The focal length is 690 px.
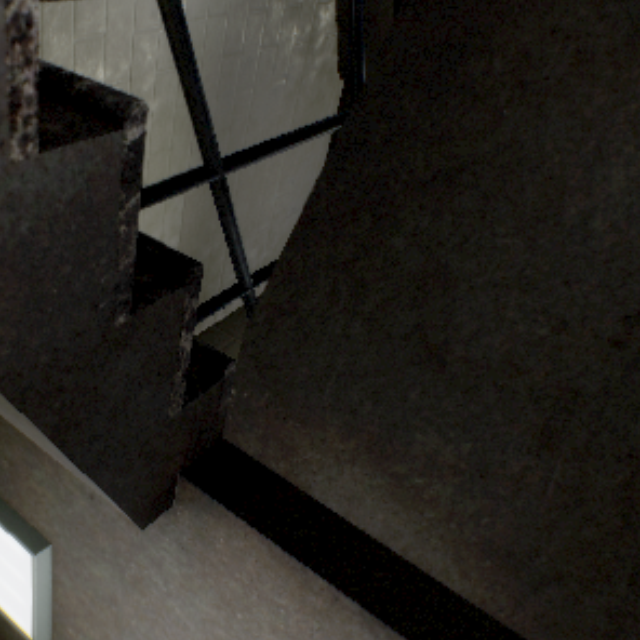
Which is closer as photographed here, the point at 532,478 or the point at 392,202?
the point at 532,478

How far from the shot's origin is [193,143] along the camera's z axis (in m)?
3.51

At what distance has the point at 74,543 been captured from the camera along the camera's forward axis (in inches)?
71.2

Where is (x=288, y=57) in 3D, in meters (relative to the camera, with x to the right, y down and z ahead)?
(-0.21, -1.49, 3.95)

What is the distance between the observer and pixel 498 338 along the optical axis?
1.24 metres

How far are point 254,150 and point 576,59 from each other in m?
0.54

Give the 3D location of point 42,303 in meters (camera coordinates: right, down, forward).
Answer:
(-0.35, -0.02, 0.82)

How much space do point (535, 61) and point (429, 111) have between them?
0.59 ft

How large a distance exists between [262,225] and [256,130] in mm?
776

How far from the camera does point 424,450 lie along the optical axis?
50.5 inches

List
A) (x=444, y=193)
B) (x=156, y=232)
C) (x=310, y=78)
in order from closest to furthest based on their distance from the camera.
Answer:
(x=444, y=193)
(x=156, y=232)
(x=310, y=78)

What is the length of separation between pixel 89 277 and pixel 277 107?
3.43 metres

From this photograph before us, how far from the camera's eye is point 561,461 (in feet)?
3.94

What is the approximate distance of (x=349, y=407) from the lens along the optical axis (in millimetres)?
1331

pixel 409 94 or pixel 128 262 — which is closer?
pixel 128 262

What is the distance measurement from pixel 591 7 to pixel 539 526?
0.85 meters

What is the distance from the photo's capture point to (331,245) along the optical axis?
134cm

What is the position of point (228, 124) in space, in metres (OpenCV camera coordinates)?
(-0.52, -1.06, 3.72)

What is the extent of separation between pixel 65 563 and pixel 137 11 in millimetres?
2157

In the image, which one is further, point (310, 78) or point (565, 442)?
point (310, 78)

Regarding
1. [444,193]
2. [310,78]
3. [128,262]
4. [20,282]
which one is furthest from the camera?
[310,78]

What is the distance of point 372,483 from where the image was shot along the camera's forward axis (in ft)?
4.51

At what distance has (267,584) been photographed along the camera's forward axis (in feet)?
4.66
